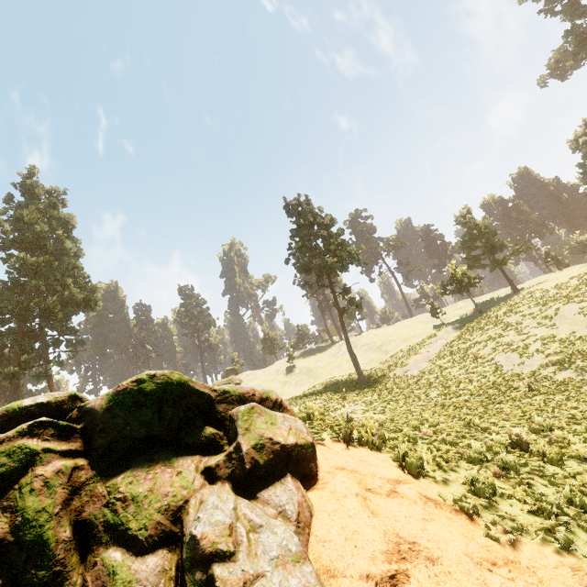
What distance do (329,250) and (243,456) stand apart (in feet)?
96.3

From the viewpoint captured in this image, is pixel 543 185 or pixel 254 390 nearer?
pixel 254 390

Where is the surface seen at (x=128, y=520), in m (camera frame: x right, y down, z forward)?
(-2.27, 3.13, 4.05)

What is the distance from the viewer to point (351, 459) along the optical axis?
6.42 m

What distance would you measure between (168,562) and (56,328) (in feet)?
147

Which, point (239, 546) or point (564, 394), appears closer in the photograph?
point (239, 546)

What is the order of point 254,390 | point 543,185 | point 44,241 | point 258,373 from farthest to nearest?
point 543,185 → point 258,373 → point 44,241 → point 254,390

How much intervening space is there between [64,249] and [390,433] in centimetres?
4511

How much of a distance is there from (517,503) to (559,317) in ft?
74.5

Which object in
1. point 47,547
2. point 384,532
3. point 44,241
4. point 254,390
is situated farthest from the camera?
point 44,241

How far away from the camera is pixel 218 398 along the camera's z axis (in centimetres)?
586

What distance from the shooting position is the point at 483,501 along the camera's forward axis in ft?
18.9

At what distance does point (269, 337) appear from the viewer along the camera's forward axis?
70625 mm

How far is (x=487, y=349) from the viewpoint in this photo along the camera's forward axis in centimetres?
2412

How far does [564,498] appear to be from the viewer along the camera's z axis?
19.9 feet

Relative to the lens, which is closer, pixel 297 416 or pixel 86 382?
pixel 297 416

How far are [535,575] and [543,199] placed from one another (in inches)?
3438

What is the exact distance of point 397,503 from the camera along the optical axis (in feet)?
17.2

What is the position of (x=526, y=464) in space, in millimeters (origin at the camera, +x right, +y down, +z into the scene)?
(5956, 4364, 7488)

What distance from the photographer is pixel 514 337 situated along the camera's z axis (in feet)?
76.5

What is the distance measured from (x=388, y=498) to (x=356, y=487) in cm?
58

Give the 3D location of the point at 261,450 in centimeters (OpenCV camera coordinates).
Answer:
(-54, 269, 502)

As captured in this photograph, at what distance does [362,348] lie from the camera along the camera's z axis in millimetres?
46750
